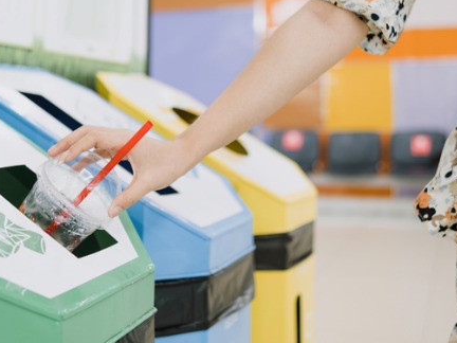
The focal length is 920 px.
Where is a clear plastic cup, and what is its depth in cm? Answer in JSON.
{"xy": [64, 195], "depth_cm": 95.8}
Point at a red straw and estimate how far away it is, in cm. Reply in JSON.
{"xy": [103, 174], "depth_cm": 94.8}
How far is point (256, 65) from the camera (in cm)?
91.4
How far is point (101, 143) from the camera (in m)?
0.955
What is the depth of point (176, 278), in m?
1.103
